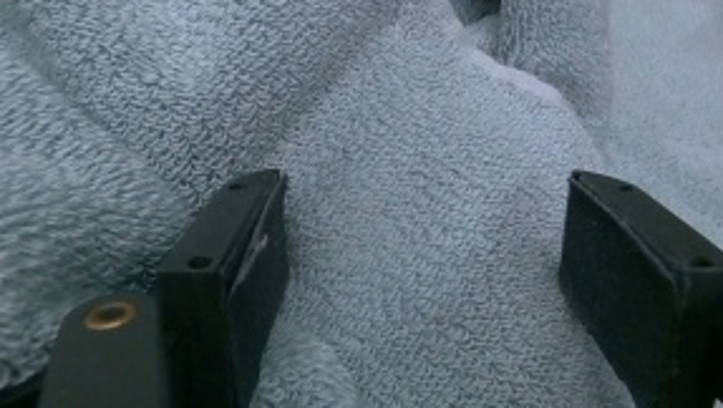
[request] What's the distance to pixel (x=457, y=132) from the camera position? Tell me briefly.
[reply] Maybe 4.7 in.
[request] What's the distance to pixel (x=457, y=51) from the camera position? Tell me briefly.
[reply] Maybe 5.4 in.
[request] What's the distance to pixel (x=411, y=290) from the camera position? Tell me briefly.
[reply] Maybe 3.9 in.
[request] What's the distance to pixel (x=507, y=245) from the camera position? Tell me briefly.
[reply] Maybe 4.2 in.
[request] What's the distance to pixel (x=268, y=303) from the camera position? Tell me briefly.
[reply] Maybe 3.5 in.
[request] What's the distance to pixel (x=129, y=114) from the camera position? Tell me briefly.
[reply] Maybe 3.8 in.
